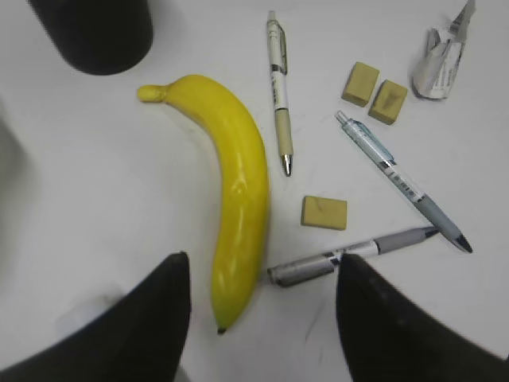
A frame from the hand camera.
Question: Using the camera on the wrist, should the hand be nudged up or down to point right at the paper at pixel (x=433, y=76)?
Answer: up

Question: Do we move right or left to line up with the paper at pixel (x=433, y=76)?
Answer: right

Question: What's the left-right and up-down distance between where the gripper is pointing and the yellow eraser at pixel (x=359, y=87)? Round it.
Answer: right by 8 cm and up by 3 cm

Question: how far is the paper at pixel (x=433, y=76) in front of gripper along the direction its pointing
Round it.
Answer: 26 cm

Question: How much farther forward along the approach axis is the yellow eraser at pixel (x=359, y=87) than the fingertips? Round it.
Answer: 23 cm

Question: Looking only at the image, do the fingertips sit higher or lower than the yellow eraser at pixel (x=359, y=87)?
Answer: lower

